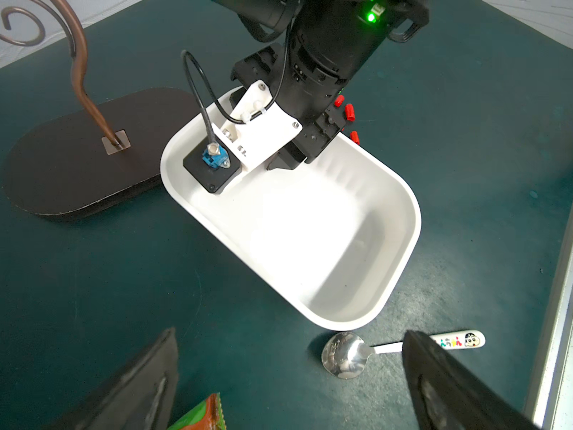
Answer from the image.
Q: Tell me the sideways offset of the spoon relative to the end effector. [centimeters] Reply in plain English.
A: Centering the tool tip on the spoon calls for a sideways translation of 4.8 cm to the right.
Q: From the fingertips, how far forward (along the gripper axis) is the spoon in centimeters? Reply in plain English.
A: Along the gripper's pointing direction, the spoon lies ahead of the fingertips by 7.9 cm.
